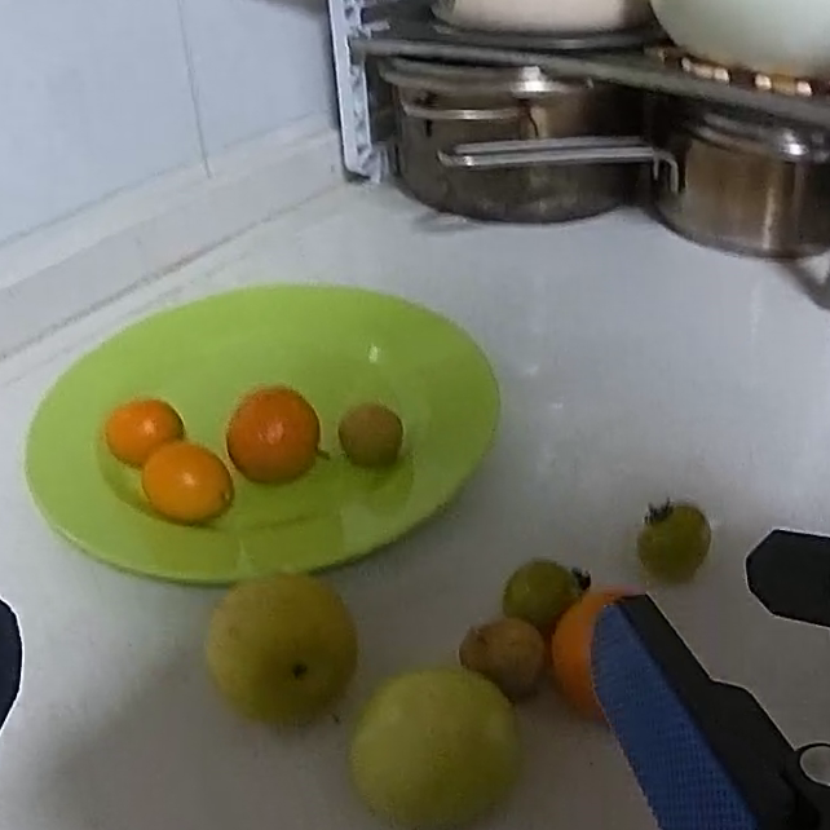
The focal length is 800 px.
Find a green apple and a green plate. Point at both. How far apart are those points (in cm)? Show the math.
Green apple: pixel (282, 638), depth ≈ 23.1 cm
Green plate: pixel (347, 345), depth ≈ 42.5 cm
Difference in the image plane ≈ 10.2 cm
Depth difference = 42.5 − 23.1 = 19.4 cm
Distance = √(difference in the image plane² + depth difference²) = √(10.2² + 19.4²) = 21.9 cm
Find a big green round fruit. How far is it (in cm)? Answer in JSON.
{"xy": [432, 749], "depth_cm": 19.6}
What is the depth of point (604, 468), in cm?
33.5
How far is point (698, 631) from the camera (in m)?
0.254
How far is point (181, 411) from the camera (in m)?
0.399
